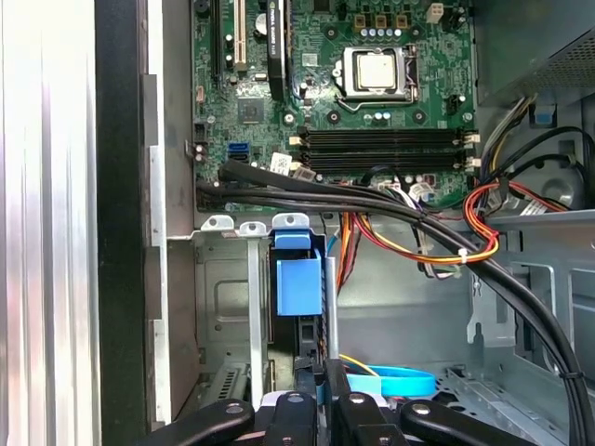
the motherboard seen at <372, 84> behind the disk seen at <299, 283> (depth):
14.2 centimetres
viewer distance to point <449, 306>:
33.4 centimetres
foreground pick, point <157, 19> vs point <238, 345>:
Point <157, 19>
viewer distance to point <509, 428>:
23.1 centimetres
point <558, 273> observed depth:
22.9 centimetres
